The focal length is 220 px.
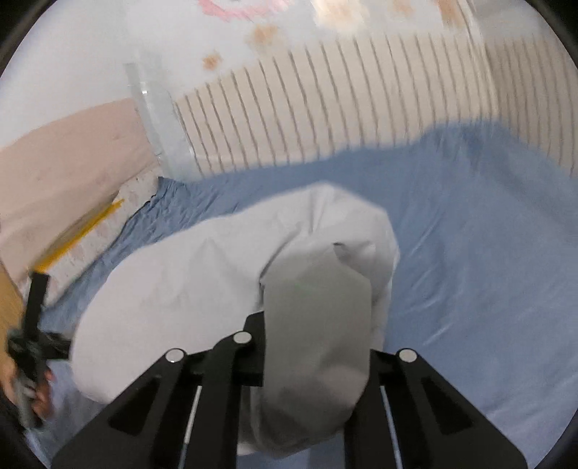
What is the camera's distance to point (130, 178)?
1008 mm

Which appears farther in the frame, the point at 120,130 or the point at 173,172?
the point at 173,172

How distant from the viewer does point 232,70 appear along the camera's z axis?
0.850 m

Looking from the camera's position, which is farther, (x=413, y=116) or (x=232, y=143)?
(x=232, y=143)

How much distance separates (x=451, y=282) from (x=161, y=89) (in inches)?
61.47

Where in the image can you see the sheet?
(488, 271)

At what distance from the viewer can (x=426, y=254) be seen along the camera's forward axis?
0.350m

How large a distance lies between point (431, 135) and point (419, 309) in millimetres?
821

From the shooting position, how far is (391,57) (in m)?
0.656

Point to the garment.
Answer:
(188, 289)

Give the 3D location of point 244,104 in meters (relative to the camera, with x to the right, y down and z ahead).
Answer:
(-0.232, -0.663, 0.953)

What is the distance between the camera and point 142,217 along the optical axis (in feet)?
3.249

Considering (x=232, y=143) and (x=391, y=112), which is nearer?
(x=391, y=112)

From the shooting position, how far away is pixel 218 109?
39.00 inches

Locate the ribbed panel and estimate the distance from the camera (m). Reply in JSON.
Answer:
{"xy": [343, 108], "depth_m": 0.868}

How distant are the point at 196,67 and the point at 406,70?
104.2 cm

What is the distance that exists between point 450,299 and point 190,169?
1394mm

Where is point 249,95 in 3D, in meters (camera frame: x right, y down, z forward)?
(-0.202, -0.691, 0.921)

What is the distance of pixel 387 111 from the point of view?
0.818m

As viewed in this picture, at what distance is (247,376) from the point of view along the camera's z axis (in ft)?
0.208
